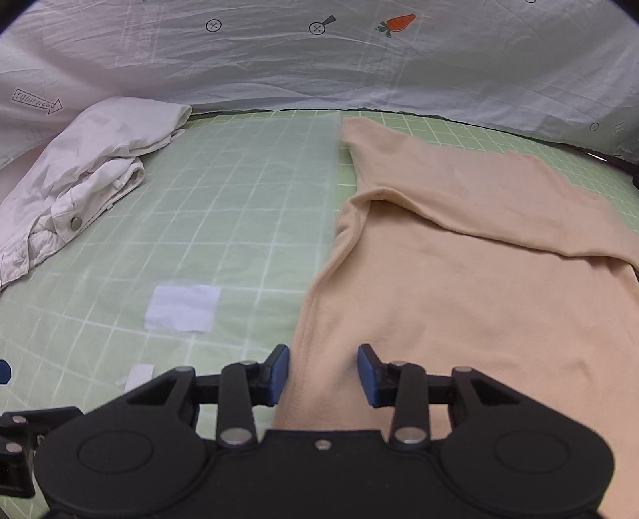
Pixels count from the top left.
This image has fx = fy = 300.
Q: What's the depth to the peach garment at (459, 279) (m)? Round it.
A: 0.20 m
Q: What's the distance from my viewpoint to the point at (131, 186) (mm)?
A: 312 mm
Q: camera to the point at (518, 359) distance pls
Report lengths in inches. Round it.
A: 6 in
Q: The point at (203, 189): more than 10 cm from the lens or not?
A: yes
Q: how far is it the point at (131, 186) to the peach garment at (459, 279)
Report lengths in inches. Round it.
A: 15 in
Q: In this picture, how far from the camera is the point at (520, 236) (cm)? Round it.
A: 23 cm
